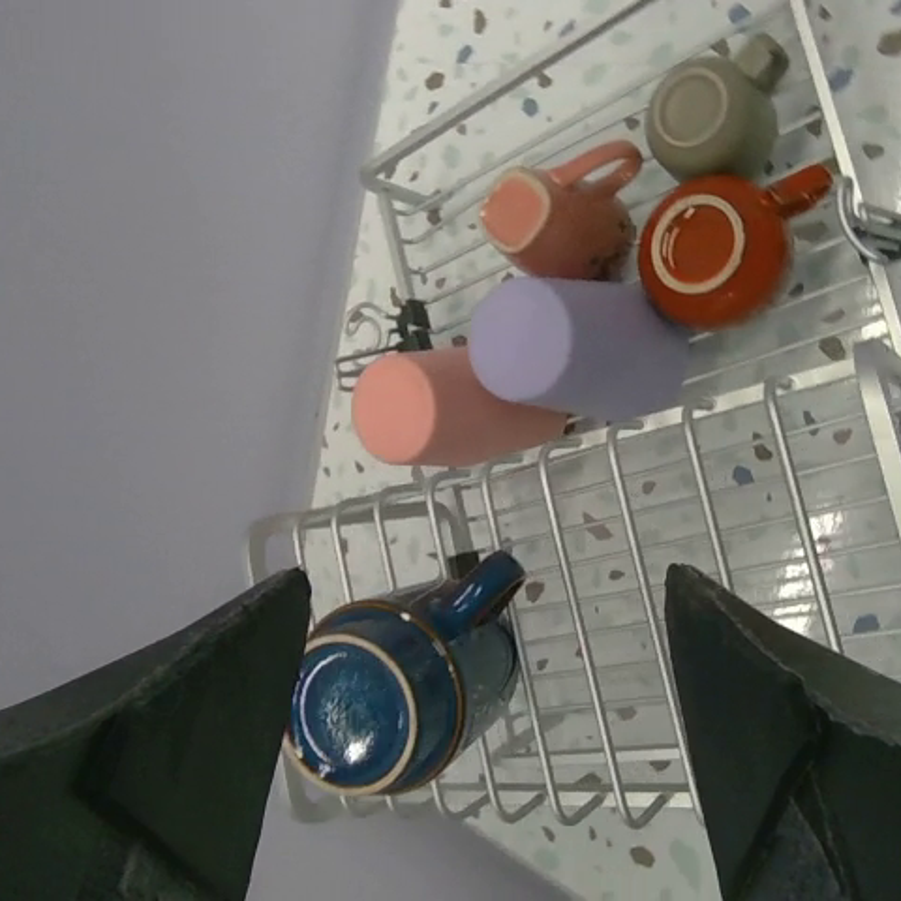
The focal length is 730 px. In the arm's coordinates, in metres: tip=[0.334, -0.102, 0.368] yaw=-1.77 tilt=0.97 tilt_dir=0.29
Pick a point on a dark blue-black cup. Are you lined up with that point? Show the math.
Dark blue-black cup: pixel (410, 671)
Where the gripper would land if lowered straight down: (837, 485)
Gap right in the image: about -0.062 m
Gap up in the image: about -0.042 m
Image right, in the arm's axes = (cos(yaw), sin(yaw)) = (cos(-1.77), sin(-1.77)) = (-0.198, -0.980)
Image up, in the arm's axes = (-sin(yaw), cos(yaw)) = (0.980, -0.198)
Move = gap right * image right + gap up * image up = -0.062 * (-0.198, -0.980) + (-0.042) * (0.980, -0.198) = (-0.029, 0.069) m
Goal = tip + move = (0.334, -0.102) + (-0.029, 0.069) = (0.305, -0.033) m
Distance to move = sqrt((-0.029)^2 + 0.069^2) = 0.075 m
Lined up (within 0.02 m)? 0.075 >= 0.02, so no
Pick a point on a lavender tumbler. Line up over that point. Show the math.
Lavender tumbler: pixel (584, 348)
Where the gripper would land if lowered straight down: (837, 485)
Gap right in the image: about -0.085 m
Gap up in the image: about 0.072 m
Image right, in the arm's axes = (cos(yaw), sin(yaw)) = (cos(-1.77), sin(-1.77)) = (-0.198, -0.980)
Image up, in the arm's axes = (-sin(yaw), cos(yaw)) = (0.980, -0.198)
Move = gap right * image right + gap up * image up = -0.085 * (-0.198, -0.980) + 0.072 * (0.980, -0.198) = (0.087, 0.069) m
Goal = tip + move = (0.334, -0.102) + (0.087, 0.069) = (0.421, -0.033) m
Distance to move = sqrt(0.087^2 + 0.069^2) = 0.111 m
Lined up before moving (within 0.02 m)? 0.111 >= 0.02, so no
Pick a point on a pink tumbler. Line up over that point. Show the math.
Pink tumbler: pixel (423, 408)
Where the gripper would land if lowered straight down: (837, 485)
Gap right in the image: about -0.174 m
Gap up in the image: about 0.044 m
Image right, in the arm's axes = (cos(yaw), sin(yaw)) = (cos(-1.77), sin(-1.77)) = (-0.198, -0.980)
Image up, in the arm's axes = (-sin(yaw), cos(yaw)) = (0.980, -0.198)
Move = gap right * image right + gap up * image up = -0.174 * (-0.198, -0.980) + 0.044 * (0.980, -0.198) = (0.078, 0.162) m
Goal = tip + move = (0.334, -0.102) + (0.078, 0.162) = (0.412, 0.060) m
Distance to move = sqrt(0.078^2 + 0.162^2) = 0.180 m
Lined up before moving (within 0.02 m)? 0.180 >= 0.02, so no
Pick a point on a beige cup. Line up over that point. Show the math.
Beige cup: pixel (710, 121)
Where the gripper would land if lowered straight down: (837, 485)
Gap right in the image: about -0.044 m
Gap up in the image: about 0.193 m
Image right, in the arm's axes = (cos(yaw), sin(yaw)) = (cos(-1.77), sin(-1.77)) = (-0.198, -0.980)
Image up, in the arm's axes = (-sin(yaw), cos(yaw)) = (0.980, -0.198)
Move = gap right * image right + gap up * image up = -0.044 * (-0.198, -0.980) + 0.193 * (0.980, -0.198) = (0.198, 0.005) m
Goal = tip + move = (0.334, -0.102) + (0.198, 0.005) = (0.532, -0.097) m
Distance to move = sqrt(0.198^2 + 0.005^2) = 0.198 m
Lined up before moving (within 0.02 m)? 0.198 >= 0.02, so no
